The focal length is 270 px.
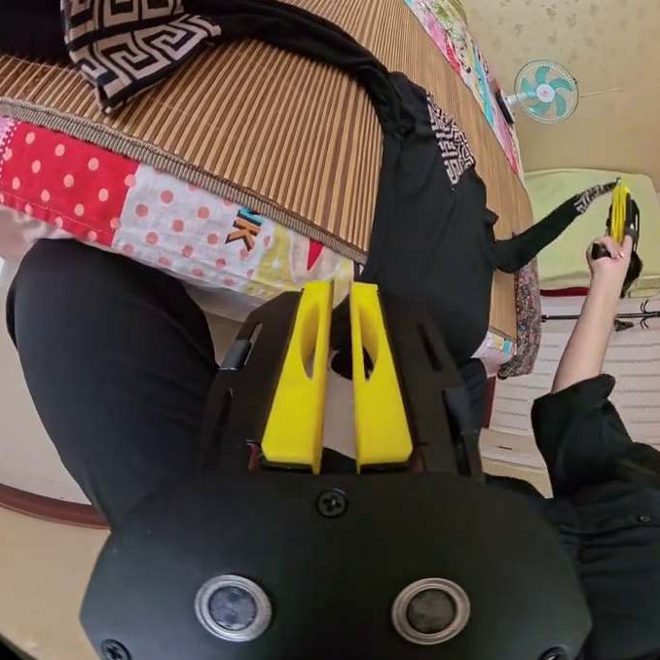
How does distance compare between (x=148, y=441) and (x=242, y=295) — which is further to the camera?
(x=242, y=295)

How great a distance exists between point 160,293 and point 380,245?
0.28 m

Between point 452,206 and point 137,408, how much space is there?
638mm

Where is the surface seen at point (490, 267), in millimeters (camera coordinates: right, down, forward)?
(446, -164, 667)

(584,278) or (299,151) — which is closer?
(299,151)

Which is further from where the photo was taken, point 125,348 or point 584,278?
point 584,278

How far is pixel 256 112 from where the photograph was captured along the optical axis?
225 mm

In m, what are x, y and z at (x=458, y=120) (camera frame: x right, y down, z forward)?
(0.398, -0.635, 0.621)

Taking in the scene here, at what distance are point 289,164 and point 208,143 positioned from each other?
0.09 metres

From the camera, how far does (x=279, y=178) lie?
252mm

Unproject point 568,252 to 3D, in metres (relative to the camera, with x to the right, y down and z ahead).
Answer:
(1.947, -0.561, 1.651)

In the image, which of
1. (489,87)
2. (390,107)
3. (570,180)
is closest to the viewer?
(390,107)

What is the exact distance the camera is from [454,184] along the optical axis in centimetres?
53.8

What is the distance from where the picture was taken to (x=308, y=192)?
277mm

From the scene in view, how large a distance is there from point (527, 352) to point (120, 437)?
1306 millimetres

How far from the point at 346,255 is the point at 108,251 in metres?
0.26

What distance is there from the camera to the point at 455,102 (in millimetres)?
616

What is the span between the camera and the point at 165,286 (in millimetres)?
272

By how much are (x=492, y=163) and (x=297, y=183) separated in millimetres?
982

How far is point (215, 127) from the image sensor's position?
0.20 meters

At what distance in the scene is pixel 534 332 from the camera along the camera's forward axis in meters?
1.03

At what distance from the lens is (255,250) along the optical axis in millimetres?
264

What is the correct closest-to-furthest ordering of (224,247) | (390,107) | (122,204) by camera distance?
1. (122,204)
2. (224,247)
3. (390,107)
